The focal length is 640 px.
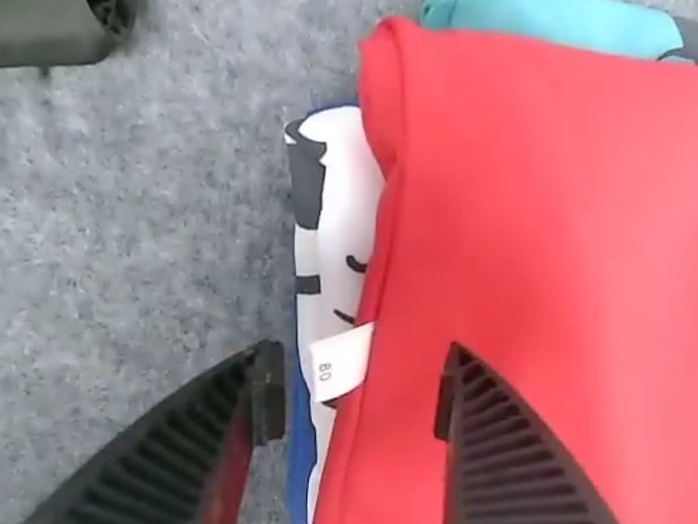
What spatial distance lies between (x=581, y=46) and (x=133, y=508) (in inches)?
7.41

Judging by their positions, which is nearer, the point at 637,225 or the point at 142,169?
the point at 637,225

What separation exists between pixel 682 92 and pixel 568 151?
0.146ft

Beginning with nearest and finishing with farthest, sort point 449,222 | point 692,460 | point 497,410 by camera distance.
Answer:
point 497,410
point 449,222
point 692,460

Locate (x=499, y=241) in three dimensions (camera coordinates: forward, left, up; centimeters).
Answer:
(14.2, -3.3, 0.5)

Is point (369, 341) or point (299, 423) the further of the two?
point (299, 423)

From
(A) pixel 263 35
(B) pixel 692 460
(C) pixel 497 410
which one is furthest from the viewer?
(A) pixel 263 35

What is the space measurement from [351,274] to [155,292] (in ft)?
0.229

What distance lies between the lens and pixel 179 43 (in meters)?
0.189

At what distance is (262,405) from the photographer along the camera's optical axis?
11.8 centimetres

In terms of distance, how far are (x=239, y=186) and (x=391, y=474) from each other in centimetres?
9.6

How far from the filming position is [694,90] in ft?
0.558

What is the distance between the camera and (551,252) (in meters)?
0.147

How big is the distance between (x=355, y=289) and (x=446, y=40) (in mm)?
60

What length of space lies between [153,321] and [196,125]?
0.061 metres

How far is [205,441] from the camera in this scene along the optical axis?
0.099 meters

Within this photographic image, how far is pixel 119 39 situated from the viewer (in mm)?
183

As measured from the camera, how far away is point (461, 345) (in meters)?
0.136

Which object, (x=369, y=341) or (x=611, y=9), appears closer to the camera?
(x=369, y=341)

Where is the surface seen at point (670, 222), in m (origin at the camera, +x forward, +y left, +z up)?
(0.162, -0.079, 0.010)

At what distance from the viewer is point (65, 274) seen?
7.26 inches

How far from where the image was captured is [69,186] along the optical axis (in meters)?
0.183

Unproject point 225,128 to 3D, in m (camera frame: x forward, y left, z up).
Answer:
(0.196, 0.038, 0.041)
